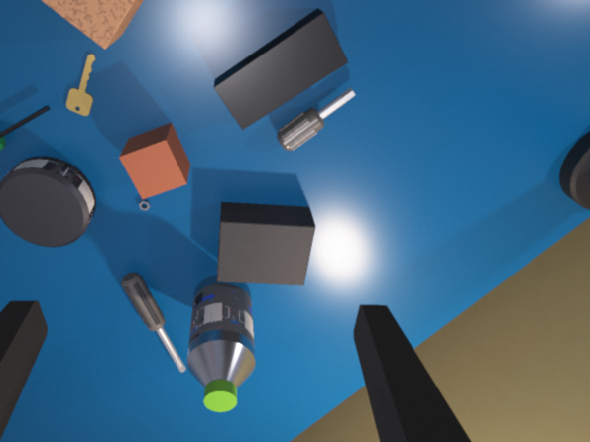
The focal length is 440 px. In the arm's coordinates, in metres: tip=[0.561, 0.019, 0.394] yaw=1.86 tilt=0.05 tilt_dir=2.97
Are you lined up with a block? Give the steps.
Block: at (281, 69)
Spot straight below the gripper: (219, 64)
Offset right in the image ≈ 0.050 m
Offset up in the image ≈ 0.002 m
Image right, in the arm's axes = (cos(yaw), sin(yaw)) = (cos(1.86), sin(1.86)) = (-0.285, 0.958)
Image up, in the arm's axes = (-sin(yaw), cos(yaw)) = (-0.958, -0.285)
Move = offset right * image right + offset up * image up = 0.050 * (-0.285, 0.958) + 0.002 * (-0.958, -0.285) = (-0.016, 0.047) m
Goal = tip + move = (0.561, 0.019) + (-0.016, 0.047) = (0.545, 0.066) m
Length of the move = sqrt((-0.016)^2 + 0.047^2) = 0.050 m
Lined up (within 0.02 m)? 0.050 >= 0.02, so no
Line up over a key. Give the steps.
Key: at (81, 93)
Spot straight below the gripper: (219, 64)
Offset right in the image ≈ -0.120 m
Offset up in the image ≈ -0.024 m
Image right, in the arm's axes = (cos(yaw), sin(yaw)) = (cos(1.86), sin(1.86)) = (-0.285, 0.958)
Image up, in the arm's axes = (-sin(yaw), cos(yaw)) = (-0.958, -0.285)
Move = offset right * image right + offset up * image up = -0.120 * (-0.285, 0.958) + (-0.024) * (-0.958, -0.285) = (0.057, -0.108) m
Goal = tip + move = (0.561, 0.019) + (0.057, -0.108) = (0.618, -0.089) m
Length of the move = sqrt(0.057^2 + (-0.108)^2) = 0.122 m
Lined up before the move (within 0.02 m)? 0.122 >= 0.02, so no
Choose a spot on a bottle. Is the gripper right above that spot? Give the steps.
Bottle: at (221, 341)
Spot straight below the gripper: (219, 64)
Offset right in the image ≈ 0.000 m
Offset up in the image ≈ -0.227 m
Image right, in the arm's axes = (cos(yaw), sin(yaw)) = (cos(1.86), sin(1.86)) = (-0.285, 0.958)
Image up, in the arm's axes = (-sin(yaw), cos(yaw)) = (-0.958, -0.285)
Move = offset right * image right + offset up * image up = 0.000 * (-0.285, 0.958) + (-0.227) * (-0.958, -0.285) = (0.217, 0.065) m
Goal = tip + move = (0.561, 0.019) + (0.217, 0.065) = (0.778, 0.084) m
Length of the move = sqrt(0.217^2 + 0.065^2) = 0.227 m
Lined up (within 0.02 m)? 0.227 >= 0.02, so no
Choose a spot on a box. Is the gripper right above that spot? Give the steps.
Box: at (264, 244)
Spot straight below the gripper: (219, 64)
Offset right in the image ≈ 0.042 m
Offset up in the image ≈ -0.157 m
Image right, in the arm's axes = (cos(yaw), sin(yaw)) = (cos(1.86), sin(1.86)) = (-0.285, 0.958)
Image up, in the arm's axes = (-sin(yaw), cos(yaw)) = (-0.958, -0.285)
Move = offset right * image right + offset up * image up = 0.042 * (-0.285, 0.958) + (-0.157) * (-0.958, -0.285) = (0.138, 0.085) m
Goal = tip + move = (0.561, 0.019) + (0.138, 0.085) = (0.699, 0.104) m
Length of the move = sqrt(0.138^2 + 0.085^2) = 0.162 m
Lined up (within 0.02 m)? 0.162 >= 0.02, so no
